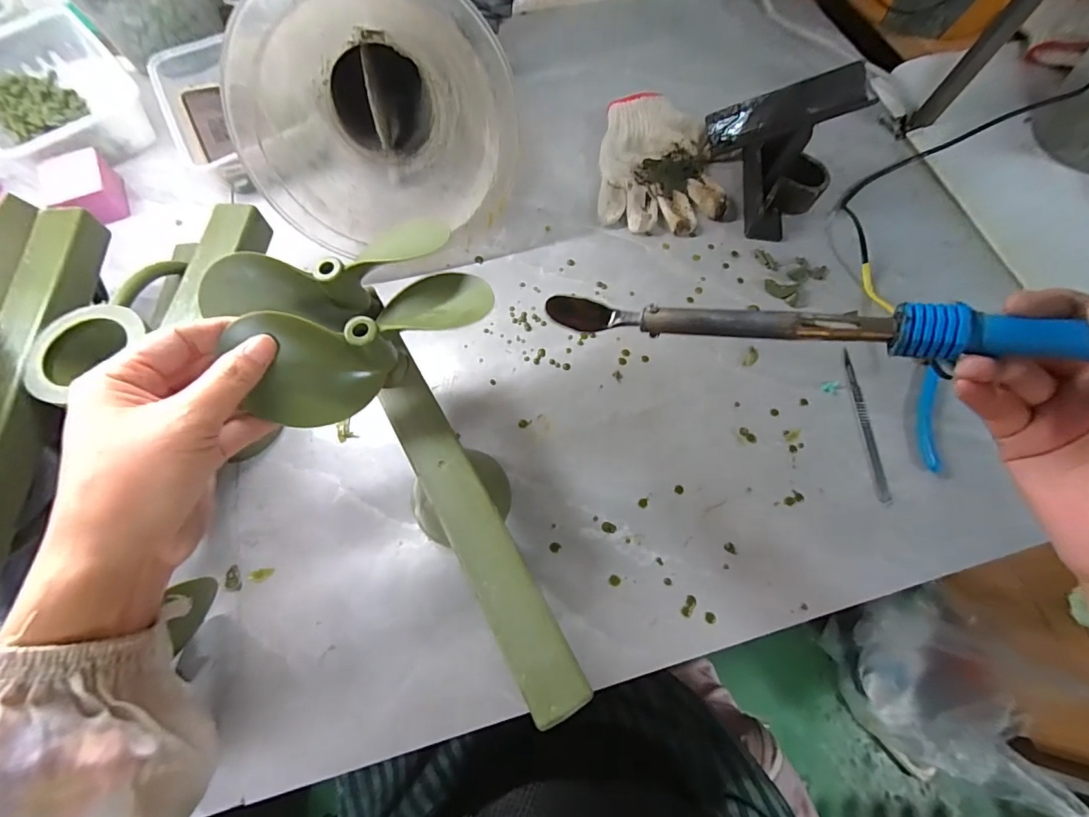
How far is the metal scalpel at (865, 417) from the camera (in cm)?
40.9
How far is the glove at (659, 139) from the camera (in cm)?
51.9
